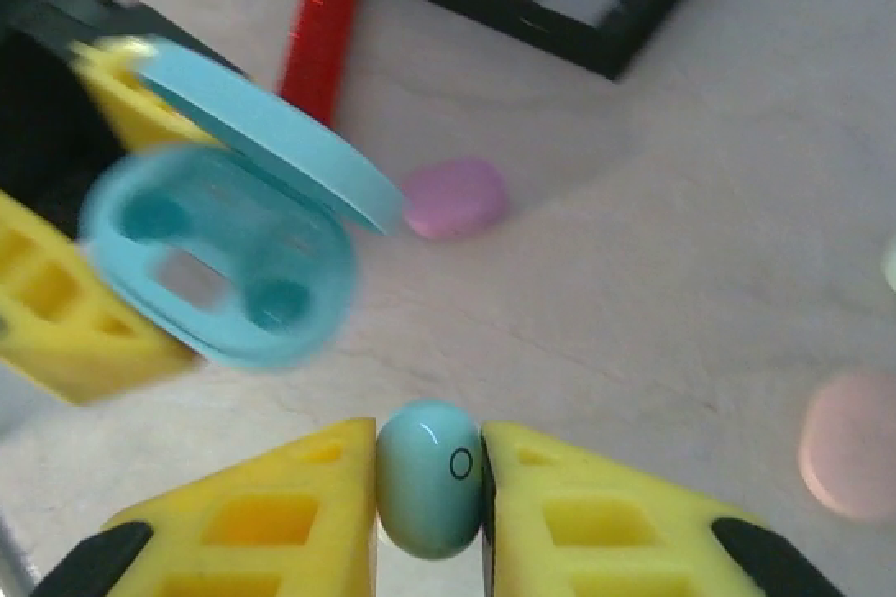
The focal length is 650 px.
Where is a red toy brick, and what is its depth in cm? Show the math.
Pixel: (324, 31)
Endpoints: (291, 28), (349, 39)
Apparent span = sqrt((349 - 291)^2 + (39 - 28)^2) = 59 px
Real span: about 4.0 cm
Distance from the camera = focal length * real span / apparent span = 650 * 4.0 / 59 = 44.1 cm
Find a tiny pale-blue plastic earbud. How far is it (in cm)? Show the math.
Pixel: (429, 487)
Endpoints: (430, 401), (430, 560)
Apparent span = 560 - 401 = 159 px
Real span: about 2.1 cm
Distance from the camera = focal length * real span / apparent span = 650 * 2.1 / 159 = 8.6 cm
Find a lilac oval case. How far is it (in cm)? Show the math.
Pixel: (453, 197)
Endpoints: (449, 162), (461, 236)
Apparent span = sqrt((461 - 449)^2 + (236 - 162)^2) = 75 px
Real span: about 4.3 cm
Distance from the camera = focal length * real span / apparent span = 650 * 4.3 / 75 = 37.3 cm
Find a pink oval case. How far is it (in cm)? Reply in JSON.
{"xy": [867, 443], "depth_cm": 25.4}
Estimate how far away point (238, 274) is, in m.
0.130
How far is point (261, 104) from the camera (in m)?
0.110
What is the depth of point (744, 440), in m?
0.286
